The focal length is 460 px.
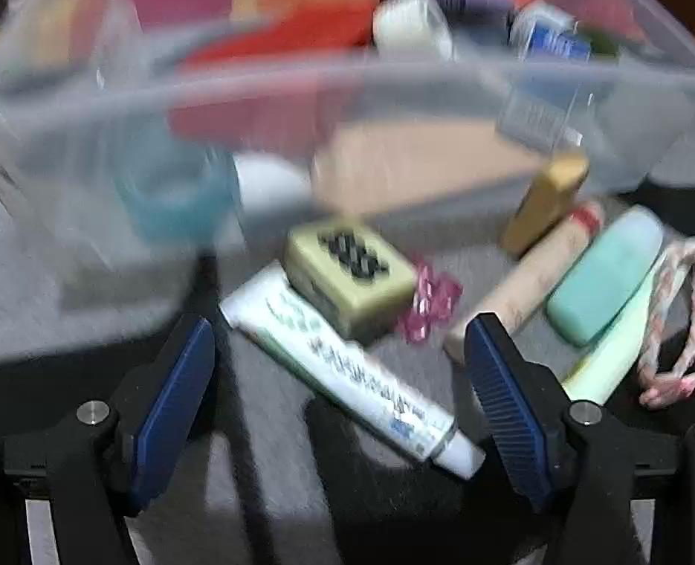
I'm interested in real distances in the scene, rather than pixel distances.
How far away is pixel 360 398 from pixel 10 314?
11.9 cm

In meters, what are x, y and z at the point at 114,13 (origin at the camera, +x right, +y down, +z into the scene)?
(-0.120, -0.132, 0.179)

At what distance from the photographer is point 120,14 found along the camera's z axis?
185mm

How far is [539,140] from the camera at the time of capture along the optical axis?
0.131 m

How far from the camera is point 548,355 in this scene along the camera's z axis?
143 millimetres

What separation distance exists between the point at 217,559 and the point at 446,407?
8.0 cm

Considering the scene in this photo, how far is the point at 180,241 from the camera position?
0.451 feet

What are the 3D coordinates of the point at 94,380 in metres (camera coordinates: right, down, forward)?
(-0.076, 0.033, 0.123)

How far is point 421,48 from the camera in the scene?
0.165 metres

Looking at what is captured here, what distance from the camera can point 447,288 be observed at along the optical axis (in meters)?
0.147

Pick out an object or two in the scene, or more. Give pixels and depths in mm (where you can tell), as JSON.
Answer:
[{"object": "red box", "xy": [296, 38], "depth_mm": 160}, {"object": "clear plastic bin", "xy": [267, 97]}, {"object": "mint bottle", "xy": [609, 276], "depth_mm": 145}, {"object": "white tape roll", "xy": [412, 23], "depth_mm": 162}, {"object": "white tube", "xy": [348, 365], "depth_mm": 124}]

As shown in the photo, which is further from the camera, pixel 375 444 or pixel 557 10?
pixel 557 10

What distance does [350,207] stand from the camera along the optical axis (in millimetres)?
143

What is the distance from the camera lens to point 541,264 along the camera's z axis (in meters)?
0.143

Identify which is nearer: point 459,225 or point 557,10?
point 459,225

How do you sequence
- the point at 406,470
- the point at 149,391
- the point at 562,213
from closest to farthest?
1. the point at 149,391
2. the point at 406,470
3. the point at 562,213

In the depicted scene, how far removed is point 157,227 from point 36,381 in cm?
6.5

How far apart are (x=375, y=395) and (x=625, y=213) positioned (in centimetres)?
12.9
